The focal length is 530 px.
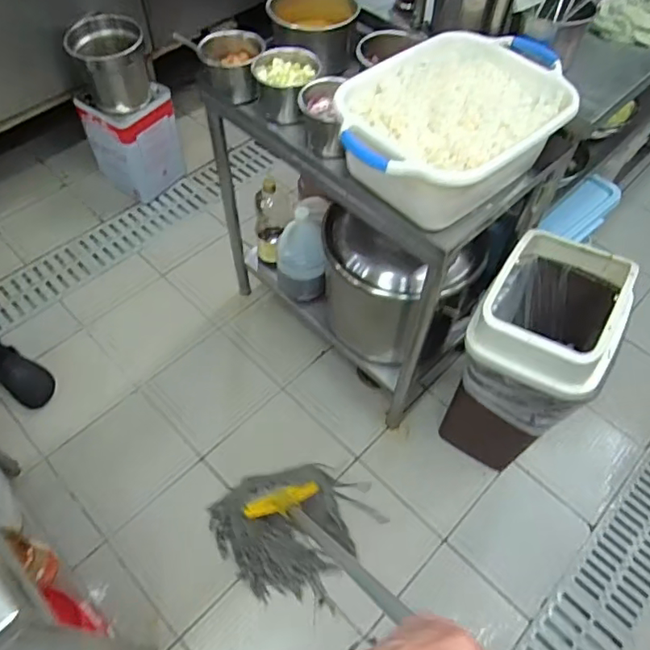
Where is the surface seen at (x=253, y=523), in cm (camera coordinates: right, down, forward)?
(-18.1, 50.4, 135.5)

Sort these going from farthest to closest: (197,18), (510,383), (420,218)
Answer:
(197,18)
(510,383)
(420,218)

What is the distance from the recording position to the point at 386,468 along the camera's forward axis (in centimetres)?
149.2

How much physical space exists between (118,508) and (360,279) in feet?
2.935

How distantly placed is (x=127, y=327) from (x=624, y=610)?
1626mm

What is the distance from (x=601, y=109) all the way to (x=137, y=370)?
4.640ft

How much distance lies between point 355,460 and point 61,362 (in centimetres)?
95.5

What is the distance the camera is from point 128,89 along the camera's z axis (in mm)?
1766

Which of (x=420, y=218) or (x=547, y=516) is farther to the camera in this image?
(x=547, y=516)

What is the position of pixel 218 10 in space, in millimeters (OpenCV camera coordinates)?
(-401, -1190, 2021)

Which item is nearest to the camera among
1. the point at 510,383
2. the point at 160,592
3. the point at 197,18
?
the point at 510,383

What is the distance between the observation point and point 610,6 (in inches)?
46.44

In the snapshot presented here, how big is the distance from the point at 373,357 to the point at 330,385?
0.634 ft

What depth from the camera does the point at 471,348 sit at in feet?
3.827

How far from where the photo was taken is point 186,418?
1.593 metres

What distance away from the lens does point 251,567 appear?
1.328m

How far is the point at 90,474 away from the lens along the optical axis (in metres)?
1.501

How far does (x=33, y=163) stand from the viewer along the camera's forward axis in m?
2.049

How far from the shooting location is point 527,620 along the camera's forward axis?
132.1 centimetres

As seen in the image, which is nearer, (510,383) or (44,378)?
(510,383)

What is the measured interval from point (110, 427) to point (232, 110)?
3.207 ft

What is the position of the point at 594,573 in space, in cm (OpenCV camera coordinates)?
(69.8, 64.4, 138.3)

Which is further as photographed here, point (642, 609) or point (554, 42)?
point (642, 609)
